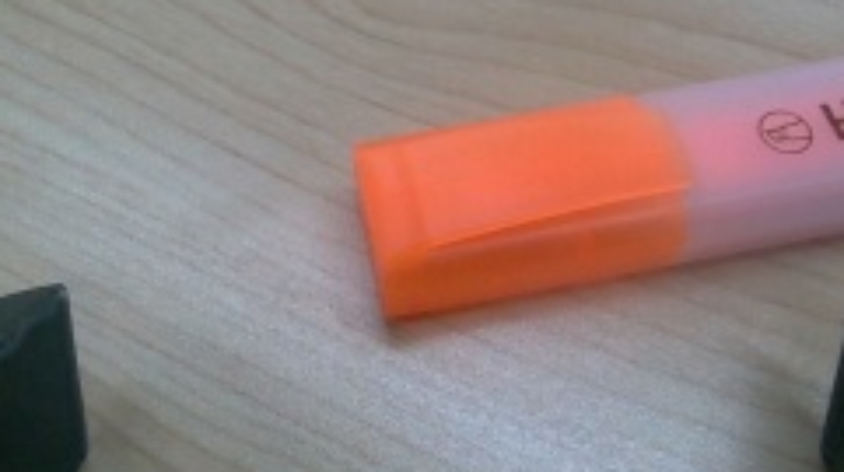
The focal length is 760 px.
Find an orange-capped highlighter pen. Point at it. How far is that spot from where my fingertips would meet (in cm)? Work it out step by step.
Where the fingertips would meet: pixel (444, 312), depth ≈ 11.2 cm
Orange-capped highlighter pen: pixel (572, 194), depth ≈ 9.6 cm
Ahead = object depth - fingertip depth = 9.6 - 11.2 = -1.6 cm
Right of the fingertips ≈ 1.5 cm
Down from the fingertips ≈ -1.6 cm
Distance = sqrt(ahead^2 + right^2 + down^2) = sqrt((-1.6)^2 + 1.5^2 + (-1.6)^2) = 2.7 cm
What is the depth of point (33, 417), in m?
0.074
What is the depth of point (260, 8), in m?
0.129
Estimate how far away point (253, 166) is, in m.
0.115
